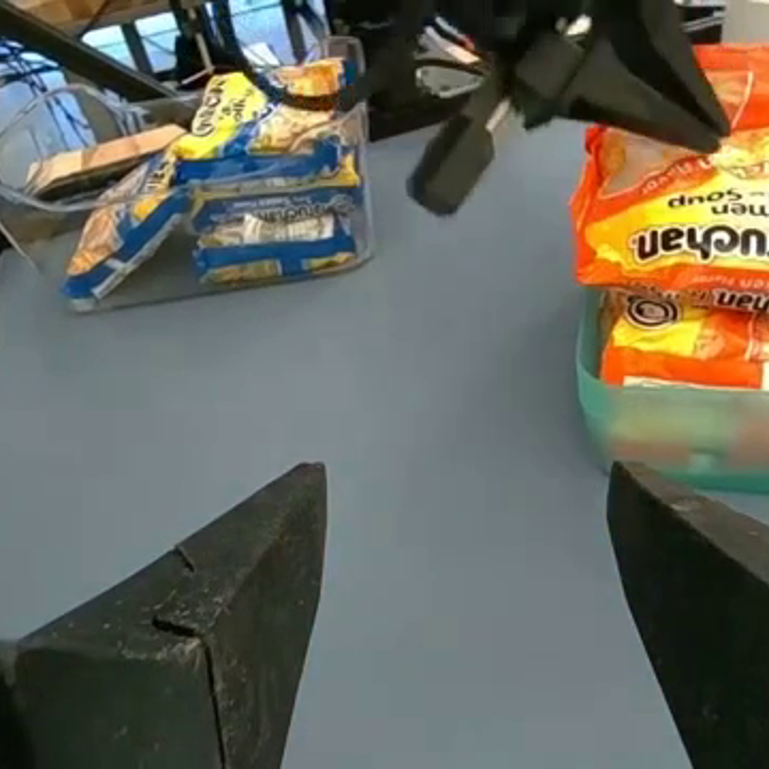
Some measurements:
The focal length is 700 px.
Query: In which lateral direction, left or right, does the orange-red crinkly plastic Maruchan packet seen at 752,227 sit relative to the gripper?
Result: Right
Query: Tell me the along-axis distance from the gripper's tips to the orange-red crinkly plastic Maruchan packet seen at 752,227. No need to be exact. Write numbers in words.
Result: Seventeen centimetres
